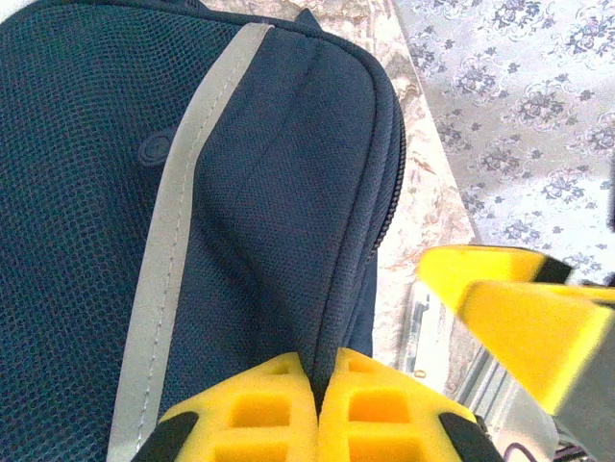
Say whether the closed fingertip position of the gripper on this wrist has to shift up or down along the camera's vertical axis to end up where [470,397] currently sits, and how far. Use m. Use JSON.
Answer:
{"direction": "down", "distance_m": 0.190}

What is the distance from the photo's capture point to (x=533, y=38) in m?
0.44

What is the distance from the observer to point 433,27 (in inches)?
19.47

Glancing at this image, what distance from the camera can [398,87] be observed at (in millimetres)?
434

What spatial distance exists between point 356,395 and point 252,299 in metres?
0.04

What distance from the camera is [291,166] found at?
92 mm

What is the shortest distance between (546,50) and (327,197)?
49.0cm

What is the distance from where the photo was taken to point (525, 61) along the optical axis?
17.80 inches

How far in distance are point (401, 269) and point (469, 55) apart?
0.979ft

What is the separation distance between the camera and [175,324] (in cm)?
9.3

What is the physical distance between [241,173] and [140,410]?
0.199 feet

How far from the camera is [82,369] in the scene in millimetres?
91

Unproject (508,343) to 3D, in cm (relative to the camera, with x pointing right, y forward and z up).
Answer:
(4.8, 8.8, -2.6)

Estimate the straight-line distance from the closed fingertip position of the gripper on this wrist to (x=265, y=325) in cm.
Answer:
1.6

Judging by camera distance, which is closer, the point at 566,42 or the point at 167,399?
the point at 167,399

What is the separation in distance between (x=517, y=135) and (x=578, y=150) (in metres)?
0.07

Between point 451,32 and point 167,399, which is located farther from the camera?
point 451,32

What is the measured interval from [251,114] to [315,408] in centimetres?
7.4

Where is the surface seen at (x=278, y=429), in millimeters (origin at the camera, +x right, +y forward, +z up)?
(-4, 59, -31)

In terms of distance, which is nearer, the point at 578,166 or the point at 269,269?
the point at 269,269

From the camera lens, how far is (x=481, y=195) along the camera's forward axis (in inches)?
22.11

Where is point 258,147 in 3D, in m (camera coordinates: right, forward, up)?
(-0.012, 0.098, 0.022)

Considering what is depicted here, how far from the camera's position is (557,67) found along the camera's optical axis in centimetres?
43.6

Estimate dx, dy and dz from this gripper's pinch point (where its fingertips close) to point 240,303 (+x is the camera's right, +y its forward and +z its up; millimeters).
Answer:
(-19, 5, 16)

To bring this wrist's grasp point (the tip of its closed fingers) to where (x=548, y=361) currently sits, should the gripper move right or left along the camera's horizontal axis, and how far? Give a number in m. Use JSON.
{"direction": "right", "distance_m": 0.053}
